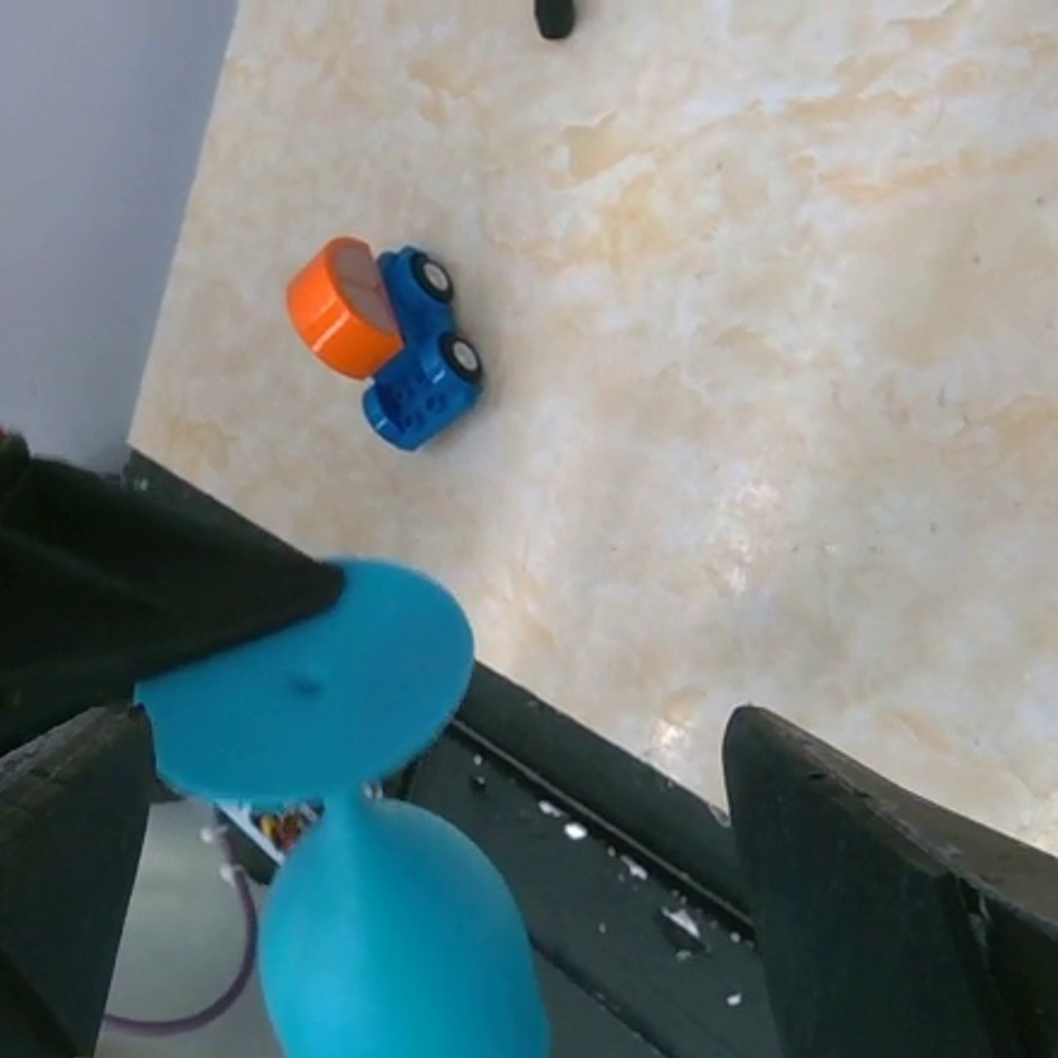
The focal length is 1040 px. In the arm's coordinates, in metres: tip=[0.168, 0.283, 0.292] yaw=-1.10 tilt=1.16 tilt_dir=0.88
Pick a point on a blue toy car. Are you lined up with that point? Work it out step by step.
Blue toy car: at (369, 301)
Spot straight below the gripper: (987, 726)
Error right in the picture ≈ -0.241 m
Error up in the picture ≈ 0.198 m
Picture right, in the arm's axes = (cos(yaw), sin(yaw)) = (cos(-1.10), sin(-1.10)) = (0.454, -0.891)
Picture up, in the arm's axes = (-sin(yaw), cos(yaw)) = (0.891, 0.454)
Move = error right × picture right + error up × picture up = -0.241 × (0.454, -0.891) + 0.198 × (0.891, 0.454) = (0.067, 0.305) m
New position = tip + move = (0.168, 0.283) + (0.067, 0.305) = (0.235, 0.588) m
Distance to move = √(0.067² + 0.305²) = 0.312 m
Lined up (within 0.02 m)? 0.312 ≥ 0.02, so no
